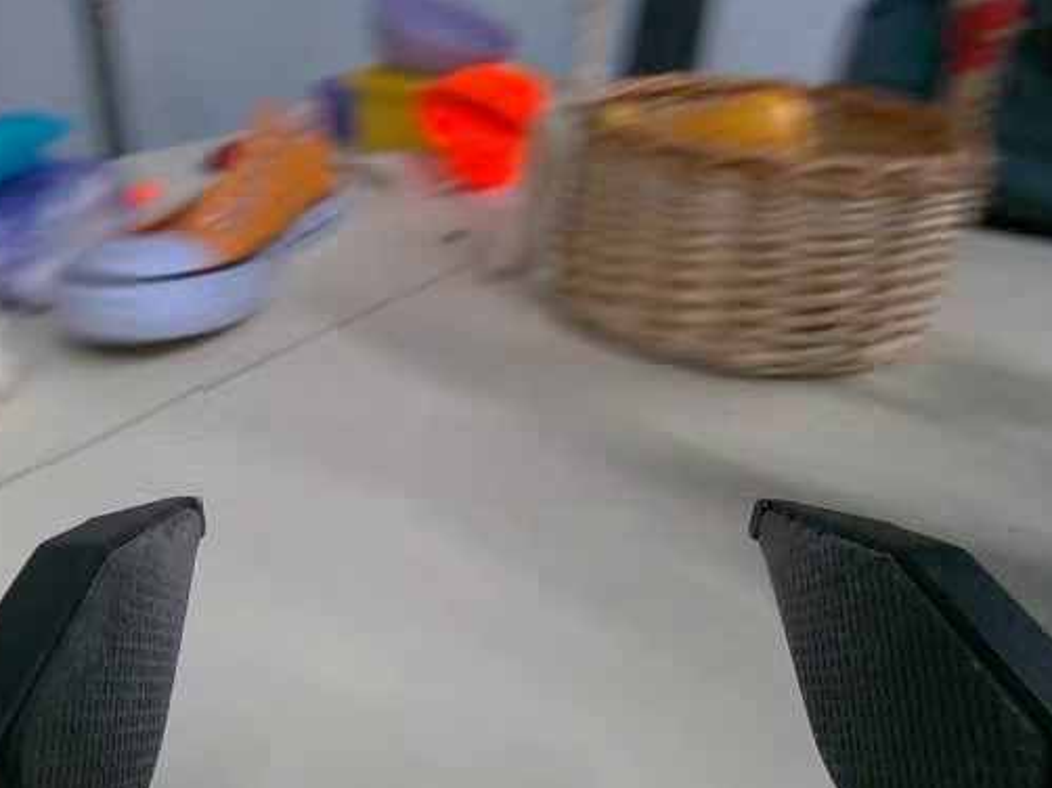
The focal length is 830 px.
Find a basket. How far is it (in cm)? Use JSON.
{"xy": [732, 260], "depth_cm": 34.7}
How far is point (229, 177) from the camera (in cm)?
41.8
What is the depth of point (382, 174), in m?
0.63
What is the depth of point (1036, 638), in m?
0.07
